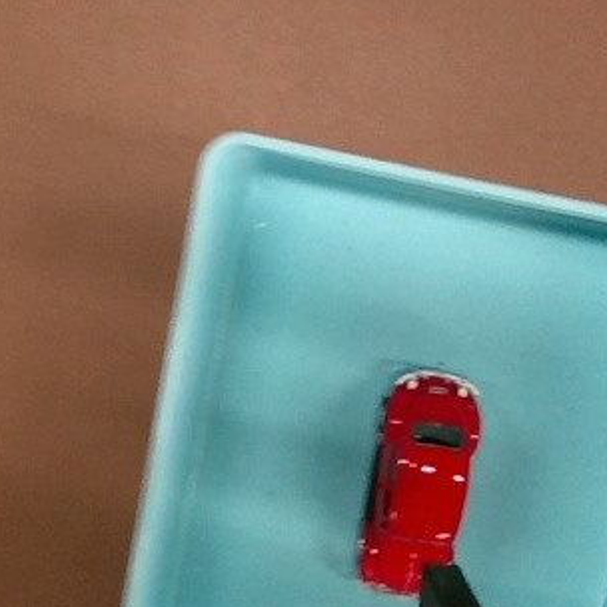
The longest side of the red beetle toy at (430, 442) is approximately 10.7 cm.
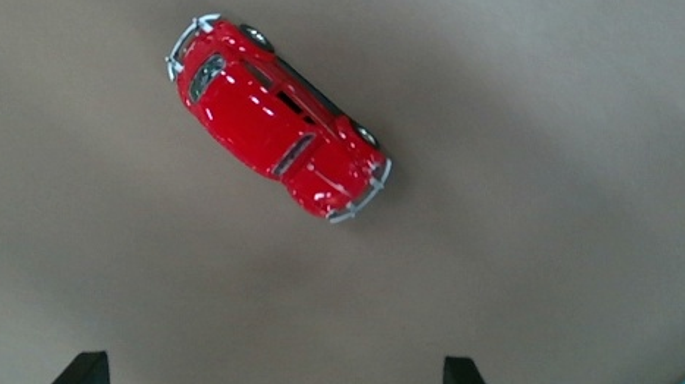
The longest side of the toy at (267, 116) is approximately 11.6 cm.
